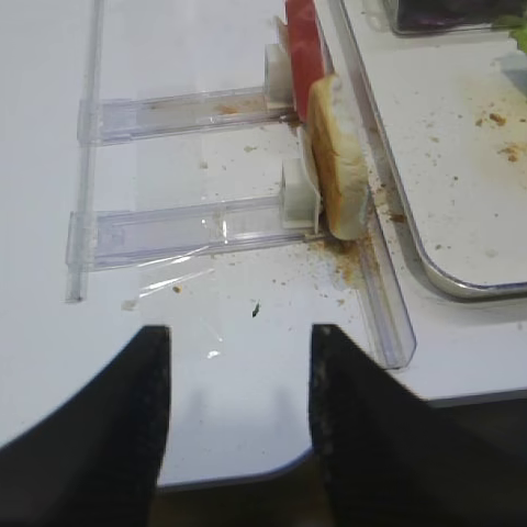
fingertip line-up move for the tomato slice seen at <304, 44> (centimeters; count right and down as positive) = [4.2, -6.0]
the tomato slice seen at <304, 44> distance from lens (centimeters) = 32.0
